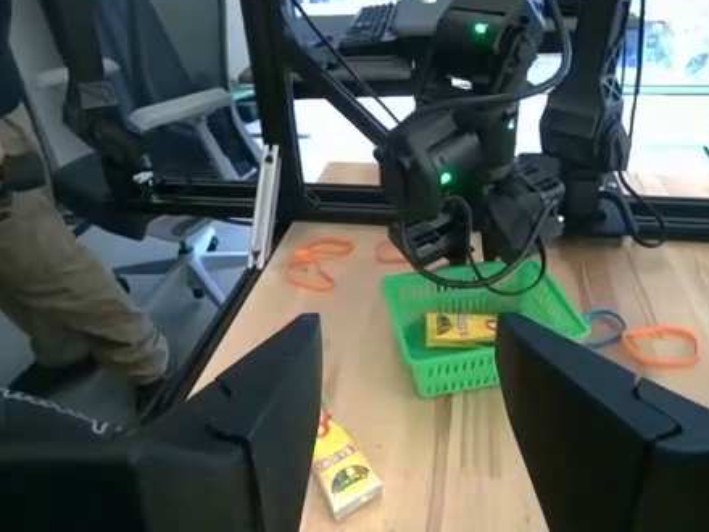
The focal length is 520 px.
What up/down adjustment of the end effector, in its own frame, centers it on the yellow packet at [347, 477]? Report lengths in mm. Down 232 millimetres
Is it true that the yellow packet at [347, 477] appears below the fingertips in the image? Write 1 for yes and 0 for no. 1
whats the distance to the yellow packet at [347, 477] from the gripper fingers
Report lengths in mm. 301 millimetres
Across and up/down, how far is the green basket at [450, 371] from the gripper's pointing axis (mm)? Right 54 millimetres and down 193 millimetres
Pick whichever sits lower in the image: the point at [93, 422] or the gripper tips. The point at [93, 422]
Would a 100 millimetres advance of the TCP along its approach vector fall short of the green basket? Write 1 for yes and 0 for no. 1
